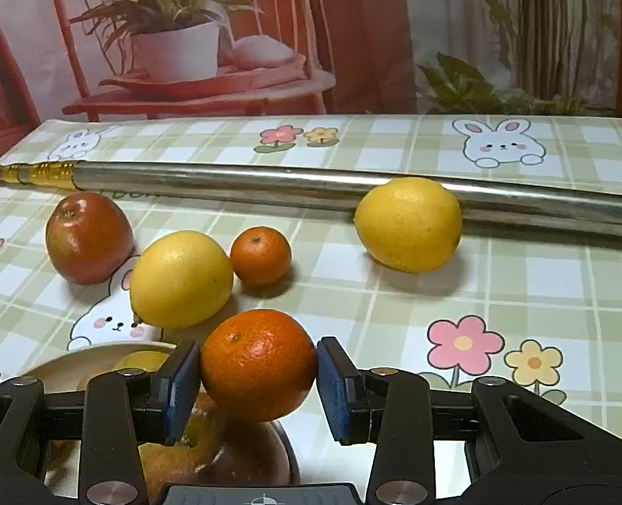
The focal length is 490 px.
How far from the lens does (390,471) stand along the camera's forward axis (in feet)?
0.219

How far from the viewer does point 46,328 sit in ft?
0.995

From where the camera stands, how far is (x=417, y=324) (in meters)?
0.264

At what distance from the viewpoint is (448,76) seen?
0.605m

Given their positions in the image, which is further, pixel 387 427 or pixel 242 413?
pixel 242 413

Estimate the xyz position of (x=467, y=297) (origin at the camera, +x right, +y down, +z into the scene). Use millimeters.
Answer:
(90, 26, 271)

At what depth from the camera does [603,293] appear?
0.825ft

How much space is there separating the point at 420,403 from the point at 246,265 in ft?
0.698

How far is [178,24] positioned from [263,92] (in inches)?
6.21

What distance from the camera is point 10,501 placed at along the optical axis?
1.90 inches

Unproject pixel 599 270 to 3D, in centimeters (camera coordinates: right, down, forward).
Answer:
(17.7, 1.2, 26.5)

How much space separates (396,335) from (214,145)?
0.285 meters

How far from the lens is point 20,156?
0.543 m

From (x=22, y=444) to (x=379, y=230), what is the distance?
230mm

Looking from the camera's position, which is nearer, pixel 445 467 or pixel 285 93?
pixel 445 467

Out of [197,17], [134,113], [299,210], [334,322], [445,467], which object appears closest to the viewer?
[445,467]

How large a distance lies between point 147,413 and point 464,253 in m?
0.244

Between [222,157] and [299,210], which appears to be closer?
[299,210]

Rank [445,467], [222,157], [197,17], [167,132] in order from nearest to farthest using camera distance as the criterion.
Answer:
[445,467]
[222,157]
[167,132]
[197,17]

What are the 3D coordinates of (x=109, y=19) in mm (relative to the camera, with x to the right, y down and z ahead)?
(-294, -349, 632)

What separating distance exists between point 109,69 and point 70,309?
525mm

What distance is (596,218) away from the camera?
0.887 ft

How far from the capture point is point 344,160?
15.85 inches
